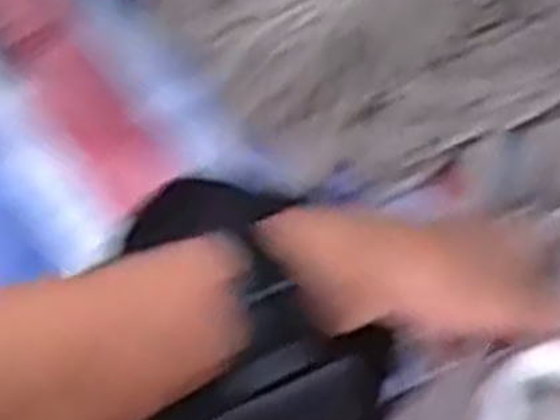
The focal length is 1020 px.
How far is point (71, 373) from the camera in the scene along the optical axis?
34.9 centimetres

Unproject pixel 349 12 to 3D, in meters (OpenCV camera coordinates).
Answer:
(0.051, -0.146, 0.747)

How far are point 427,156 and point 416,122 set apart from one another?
33 millimetres

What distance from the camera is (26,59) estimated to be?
3.079 ft

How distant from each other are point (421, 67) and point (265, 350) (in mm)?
439

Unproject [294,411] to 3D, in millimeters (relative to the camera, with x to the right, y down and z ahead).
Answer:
(7, 79, 418)

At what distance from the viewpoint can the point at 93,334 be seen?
351 millimetres

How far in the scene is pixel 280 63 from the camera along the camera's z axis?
80.1 centimetres

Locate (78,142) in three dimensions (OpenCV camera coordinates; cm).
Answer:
(-17.2, -6.0, 92.2)

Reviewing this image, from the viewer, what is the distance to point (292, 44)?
779 millimetres

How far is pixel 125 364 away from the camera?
1.189 ft

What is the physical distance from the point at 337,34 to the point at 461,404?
0.384 meters

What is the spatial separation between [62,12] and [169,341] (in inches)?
25.24

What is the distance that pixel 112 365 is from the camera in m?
0.359

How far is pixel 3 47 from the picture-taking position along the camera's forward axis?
0.933 m

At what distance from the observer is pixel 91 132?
3.027 ft
